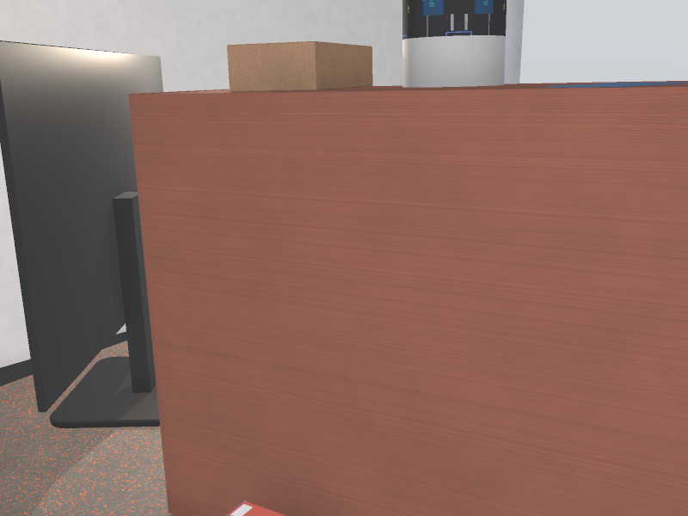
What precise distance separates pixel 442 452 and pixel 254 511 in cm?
17.5

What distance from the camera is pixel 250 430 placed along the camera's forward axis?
2.131 ft

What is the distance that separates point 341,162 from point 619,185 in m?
0.20

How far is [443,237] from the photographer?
0.52 m

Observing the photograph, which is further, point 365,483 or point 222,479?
point 222,479

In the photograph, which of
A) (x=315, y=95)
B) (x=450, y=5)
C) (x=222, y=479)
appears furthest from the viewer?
(x=222, y=479)

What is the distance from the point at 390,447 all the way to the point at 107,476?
38.3 cm

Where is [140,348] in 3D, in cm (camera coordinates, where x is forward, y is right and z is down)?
(97.5, -27.5, 12.3)

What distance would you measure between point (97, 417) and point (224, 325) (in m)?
0.38

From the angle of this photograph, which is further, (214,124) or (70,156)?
(70,156)

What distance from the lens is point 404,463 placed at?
57.9 centimetres

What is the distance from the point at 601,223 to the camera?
0.47 meters

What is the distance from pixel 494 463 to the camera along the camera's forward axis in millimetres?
541

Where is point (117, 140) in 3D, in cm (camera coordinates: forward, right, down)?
(95.4, -30.0, -15.5)

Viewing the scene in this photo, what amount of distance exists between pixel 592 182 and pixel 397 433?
0.25 meters

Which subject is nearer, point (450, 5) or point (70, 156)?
point (450, 5)

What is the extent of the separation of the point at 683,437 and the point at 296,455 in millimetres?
313

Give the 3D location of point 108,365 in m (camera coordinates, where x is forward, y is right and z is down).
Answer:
(1.087, -0.355, 0.163)

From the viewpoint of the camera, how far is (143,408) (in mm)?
942

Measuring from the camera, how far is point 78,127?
0.82 meters

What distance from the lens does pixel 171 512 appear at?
731 millimetres

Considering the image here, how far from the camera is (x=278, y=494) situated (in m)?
0.65

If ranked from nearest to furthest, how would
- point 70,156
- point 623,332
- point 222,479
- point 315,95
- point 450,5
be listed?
1. point 623,332
2. point 315,95
3. point 450,5
4. point 222,479
5. point 70,156
